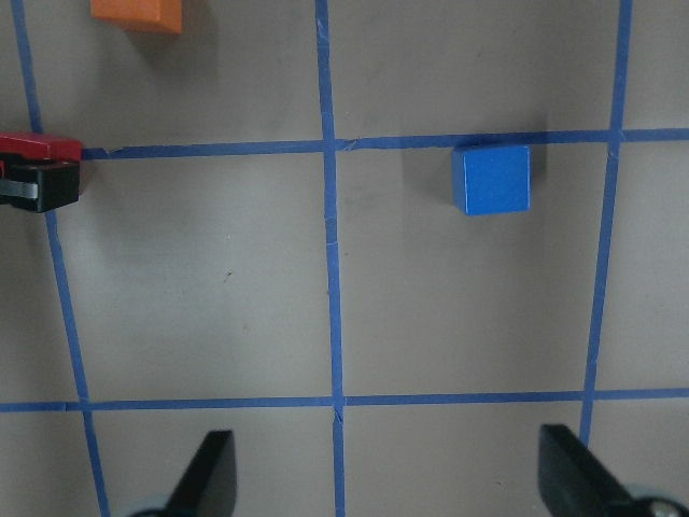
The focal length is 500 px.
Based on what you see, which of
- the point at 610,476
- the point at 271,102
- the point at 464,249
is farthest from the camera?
the point at 464,249

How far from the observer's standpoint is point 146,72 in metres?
0.407

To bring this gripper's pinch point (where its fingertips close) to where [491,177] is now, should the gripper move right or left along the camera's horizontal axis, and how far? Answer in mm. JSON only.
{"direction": "right", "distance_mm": 97}

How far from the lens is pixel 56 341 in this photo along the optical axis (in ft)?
1.542

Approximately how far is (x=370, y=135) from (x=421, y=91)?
0.176 ft

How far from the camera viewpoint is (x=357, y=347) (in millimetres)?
467

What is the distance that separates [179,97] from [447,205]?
0.242m

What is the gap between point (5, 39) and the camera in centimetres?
40.2

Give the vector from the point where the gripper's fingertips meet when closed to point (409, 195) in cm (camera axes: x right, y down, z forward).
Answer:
(4.3, -11.3, 26.9)

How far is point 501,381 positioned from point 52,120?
46.1cm

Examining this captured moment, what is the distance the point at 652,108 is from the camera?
1.338 ft

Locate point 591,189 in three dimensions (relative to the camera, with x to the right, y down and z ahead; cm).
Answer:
(20.9, -6.1, 42.6)

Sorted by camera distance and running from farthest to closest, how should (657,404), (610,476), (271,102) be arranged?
(657,404), (271,102), (610,476)

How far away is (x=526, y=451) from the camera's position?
0.493 meters

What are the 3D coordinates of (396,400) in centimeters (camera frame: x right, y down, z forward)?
(4.9, 13.4, 48.0)

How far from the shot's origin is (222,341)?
1.532ft

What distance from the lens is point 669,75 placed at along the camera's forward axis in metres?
0.401

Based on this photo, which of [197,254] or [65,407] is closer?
[197,254]

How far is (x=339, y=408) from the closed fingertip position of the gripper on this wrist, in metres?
0.334

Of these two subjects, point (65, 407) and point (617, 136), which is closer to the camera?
point (617, 136)

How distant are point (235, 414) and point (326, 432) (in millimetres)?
91

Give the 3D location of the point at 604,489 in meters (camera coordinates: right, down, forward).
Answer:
(0.058, 0.051, 0.111)

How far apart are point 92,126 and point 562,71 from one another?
39.0cm

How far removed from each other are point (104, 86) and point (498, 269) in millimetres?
369

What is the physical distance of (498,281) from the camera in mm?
448

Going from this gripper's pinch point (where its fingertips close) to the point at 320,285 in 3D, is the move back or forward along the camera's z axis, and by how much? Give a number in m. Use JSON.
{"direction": "forward", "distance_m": 0.291}
